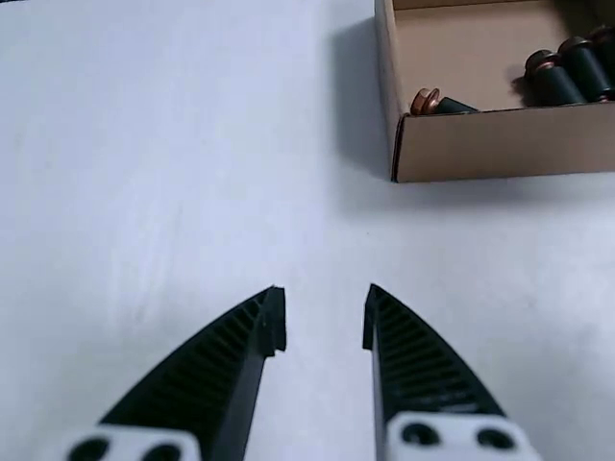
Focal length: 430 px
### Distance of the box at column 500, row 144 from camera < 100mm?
No.

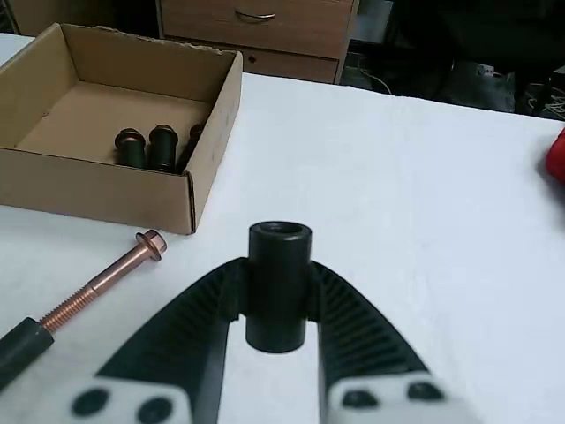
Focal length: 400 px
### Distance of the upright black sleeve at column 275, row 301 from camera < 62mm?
No.

